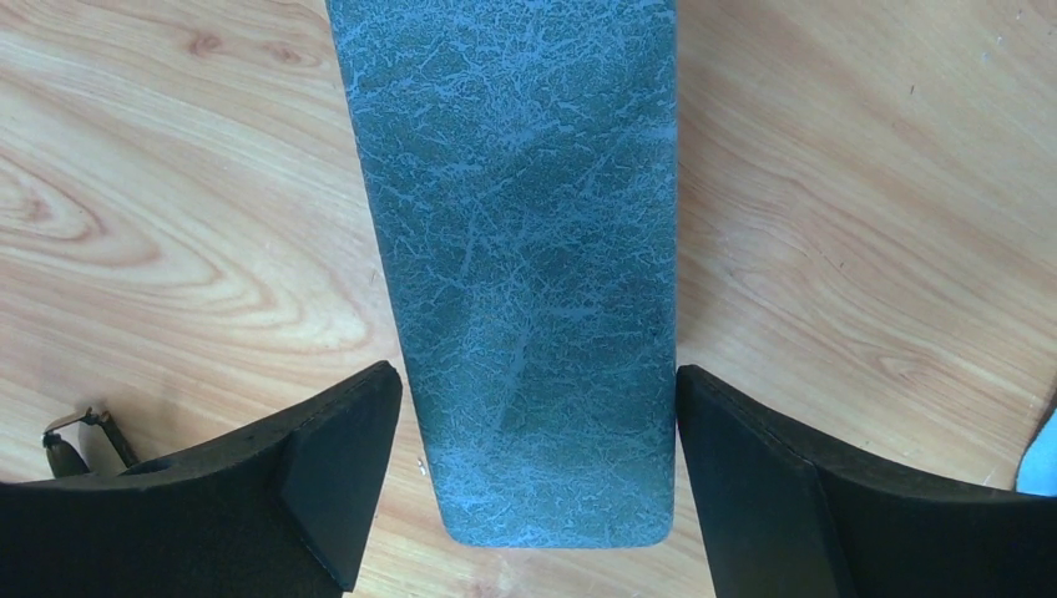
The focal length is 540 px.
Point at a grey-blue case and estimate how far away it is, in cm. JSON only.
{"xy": [511, 94], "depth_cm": 10.3}
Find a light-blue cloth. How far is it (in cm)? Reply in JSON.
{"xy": [1032, 466], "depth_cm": 16.7}
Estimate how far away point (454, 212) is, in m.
0.114
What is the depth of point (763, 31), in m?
0.127
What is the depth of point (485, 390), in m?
0.132
